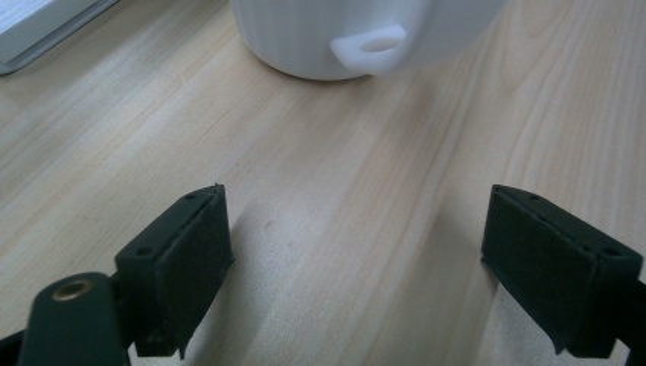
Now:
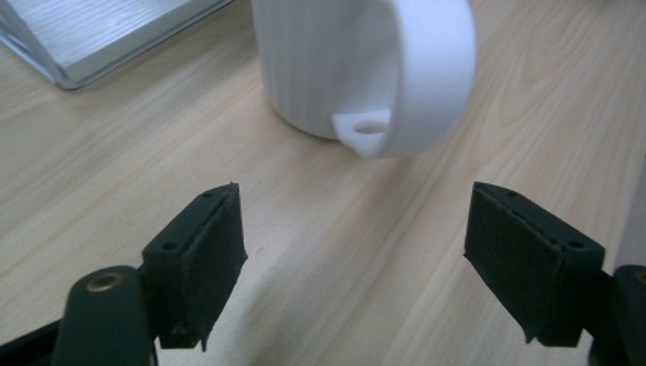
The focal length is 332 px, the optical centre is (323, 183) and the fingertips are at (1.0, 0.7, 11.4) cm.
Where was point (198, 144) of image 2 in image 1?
[171, 112]
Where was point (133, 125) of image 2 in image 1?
[87, 104]
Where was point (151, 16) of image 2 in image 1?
out of view
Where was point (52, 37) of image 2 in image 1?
out of view
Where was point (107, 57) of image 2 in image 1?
[39, 28]
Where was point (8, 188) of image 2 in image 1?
out of view
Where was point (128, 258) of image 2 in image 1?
[100, 262]
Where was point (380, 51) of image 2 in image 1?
out of view
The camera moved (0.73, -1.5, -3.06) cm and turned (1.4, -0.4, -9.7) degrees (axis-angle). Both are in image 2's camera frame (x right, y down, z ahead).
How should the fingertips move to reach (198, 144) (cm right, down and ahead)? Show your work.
In image 1: (171, 112)
Lens distortion: small
Without the rotation = (171, 112) rotated by (-1.4, 0.4, 9.7) degrees = (188, 96)
Parallax in y = 96 − 144 = -48 px
Pixels from centre = 96 − 183 = -87 px
Depth = (focal length × move down − pixels from centre × move ahead) / parallax = (332 × (-1.5) − (-87) × (-3.06)) / (-48) = (-498 − 266.22) / (-48) = -764.22 / (-48) = 15.9 cm
Right of the camera = (x − centre x) × depth / focal length = (198 − 323) × 15.9 / 332 = -6.0 cm
Down from the camera = (y − centre y) × depth / focal length = (144 − 183) × 15.9 / 332 = -1.9 cm
Offset = (right, down, depth) − fingertips = (-6.0, -1.9, 15.9) − (1.0, 0.7, 11.4) = (-7.0, -2.6, 4.5) cm
Between the fingers? no
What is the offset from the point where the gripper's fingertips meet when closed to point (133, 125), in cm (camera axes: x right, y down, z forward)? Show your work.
In image 1: (87, 104)
Lens distortion: small
Without the rotation = (87, 104) rotated by (-1.4, 0.4, 9.7) degrees = (108, 75)
Parallax in y = 75 − 125 = -50 px
Pixels from centre = 75 − 183 = -108 px
Depth = (focal length × move down − pixels from centre × move ahead) / parallax = (332 × (-1.5) − (-108) × (-3.06)) / (-50) = (-498 − 330.48) / (-50) = -828.48 / (-50) = 16.6 cm
Right of the camera = (x − centre x) × depth / focal length = (133 − 323) × 16.6 / 332 = -9.5 cm
Down from the camera = (y − centre y) × depth / focal length = (125 − 183) × 16.6 / 332 = -2.9 cm
Offset = (right, down, depth) − fingertips = (-9.5, -2.9, 16.6) − (1.0, 0.7, 11.4) = (-10.5, -3.6, 5.2) cm
Between the fingers? no
